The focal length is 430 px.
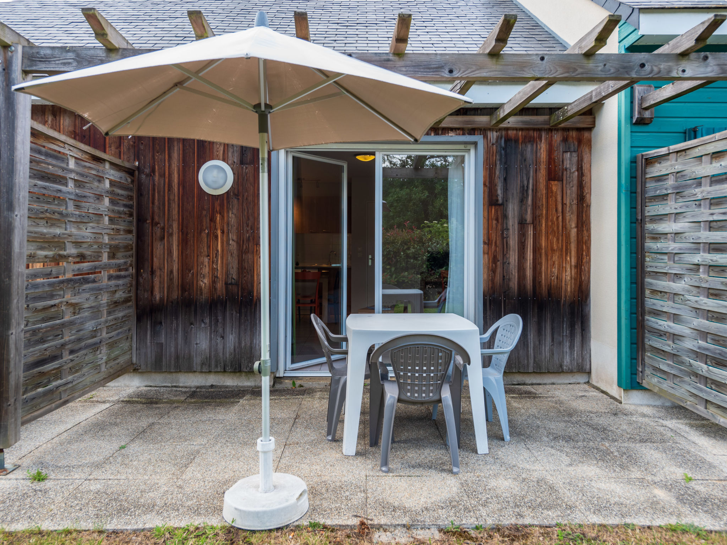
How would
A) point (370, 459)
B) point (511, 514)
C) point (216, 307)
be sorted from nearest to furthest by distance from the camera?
point (511, 514)
point (370, 459)
point (216, 307)

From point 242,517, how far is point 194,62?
2126 millimetres

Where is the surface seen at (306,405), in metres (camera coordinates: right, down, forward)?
(-0.49, 1.15, 3.71)

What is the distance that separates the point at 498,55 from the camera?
8.71ft

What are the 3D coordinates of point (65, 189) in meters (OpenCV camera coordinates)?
(-2.15, -0.60, 3.10)

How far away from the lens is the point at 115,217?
3.82 m

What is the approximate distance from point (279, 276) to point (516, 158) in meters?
2.67

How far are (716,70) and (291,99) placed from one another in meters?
2.66

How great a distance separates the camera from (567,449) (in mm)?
2824

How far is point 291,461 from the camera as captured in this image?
8.71 ft

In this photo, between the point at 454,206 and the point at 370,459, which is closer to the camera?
the point at 370,459

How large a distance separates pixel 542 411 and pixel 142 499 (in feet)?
9.64

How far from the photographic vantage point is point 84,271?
132 inches

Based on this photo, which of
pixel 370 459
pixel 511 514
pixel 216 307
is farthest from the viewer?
pixel 216 307

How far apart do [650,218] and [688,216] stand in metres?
0.43

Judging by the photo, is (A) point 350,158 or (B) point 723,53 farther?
(A) point 350,158

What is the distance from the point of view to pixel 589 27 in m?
4.04

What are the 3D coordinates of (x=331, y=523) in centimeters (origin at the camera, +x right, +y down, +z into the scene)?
(-15, 119, 204)

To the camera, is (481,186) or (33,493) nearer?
(33,493)

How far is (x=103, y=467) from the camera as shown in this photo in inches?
101

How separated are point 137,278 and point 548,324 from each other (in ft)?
13.6

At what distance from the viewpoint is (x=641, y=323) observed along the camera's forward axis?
3.73 metres

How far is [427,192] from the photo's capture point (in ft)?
15.0
